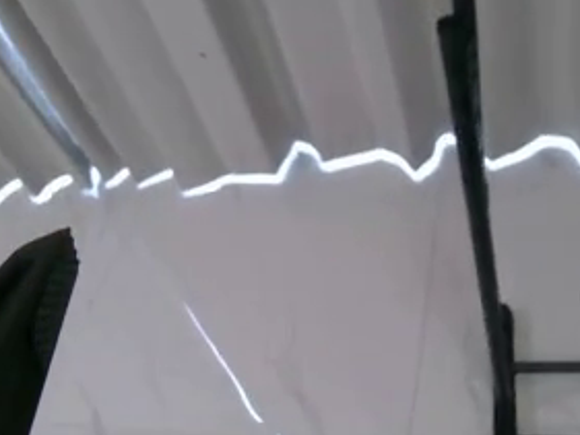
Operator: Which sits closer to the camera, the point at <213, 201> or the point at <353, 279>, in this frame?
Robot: point at <353, 279>
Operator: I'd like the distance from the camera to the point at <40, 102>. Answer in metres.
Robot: 1.66
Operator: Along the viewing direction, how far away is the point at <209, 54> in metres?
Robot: 1.41
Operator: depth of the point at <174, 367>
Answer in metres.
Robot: 1.41
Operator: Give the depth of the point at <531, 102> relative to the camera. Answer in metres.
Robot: 1.34
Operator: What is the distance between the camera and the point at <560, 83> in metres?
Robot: 1.29
